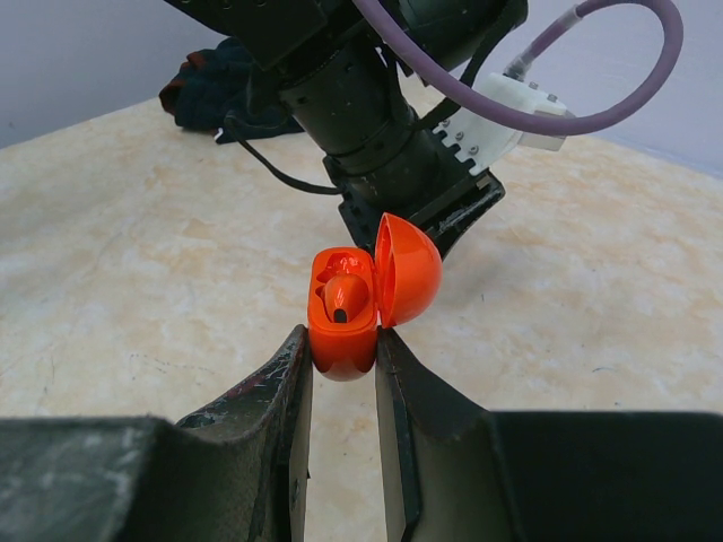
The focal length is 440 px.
* **distance from camera to the spot at pixel (66, 208):** 46 cm
* **Euclidean the spot at pixel (373, 97)–the spot at pixel (353, 481):** 22 cm
* **distance from the spot at pixel (87, 70) to the spot at pixel (66, 208):** 29 cm
* **which farther the spot at pixel (373, 97) or the spot at pixel (600, 195):** the spot at pixel (600, 195)
* **proximity winner the spot at pixel (353, 481) vs the spot at pixel (601, 178):** the spot at pixel (353, 481)
* **the spot at pixel (627, 64) or the spot at pixel (87, 70) nearer camera:** the spot at pixel (627, 64)
